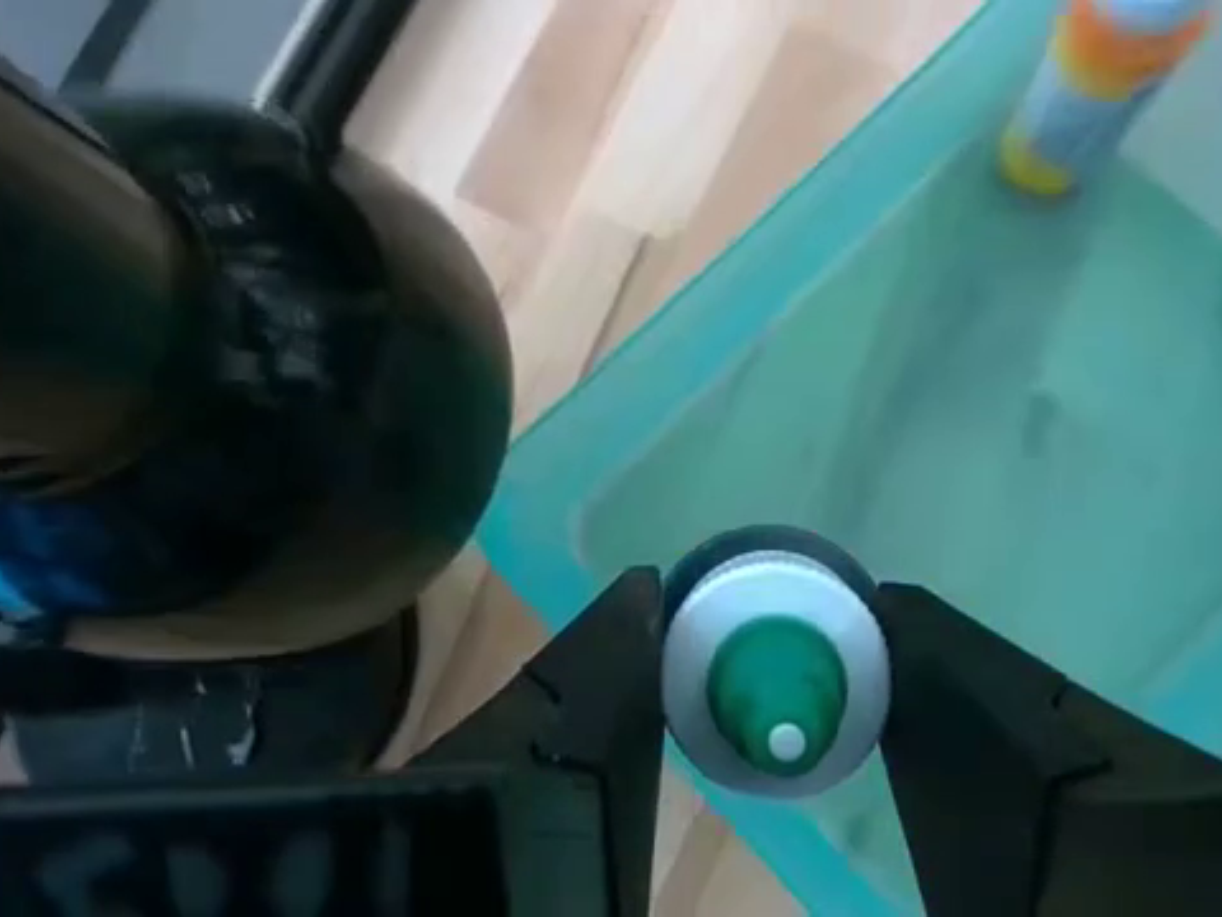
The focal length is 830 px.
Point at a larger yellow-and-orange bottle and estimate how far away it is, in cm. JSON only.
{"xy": [1121, 39], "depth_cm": 20.8}
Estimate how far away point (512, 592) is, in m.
0.277
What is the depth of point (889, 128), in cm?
29.3
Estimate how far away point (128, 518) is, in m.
0.134
